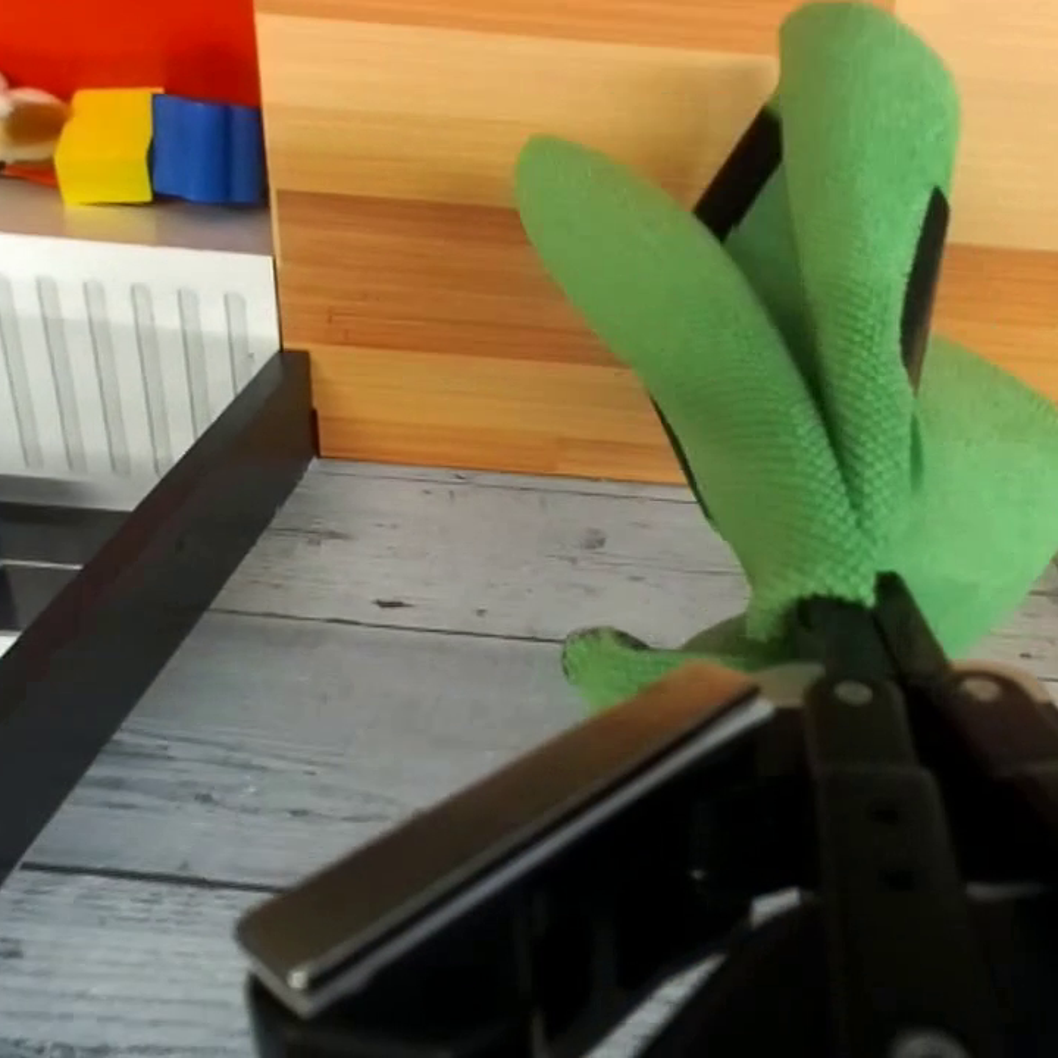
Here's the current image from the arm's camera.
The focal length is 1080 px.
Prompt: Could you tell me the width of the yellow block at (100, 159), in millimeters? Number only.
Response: 38

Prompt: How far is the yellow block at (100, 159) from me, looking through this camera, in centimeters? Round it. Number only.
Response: 45

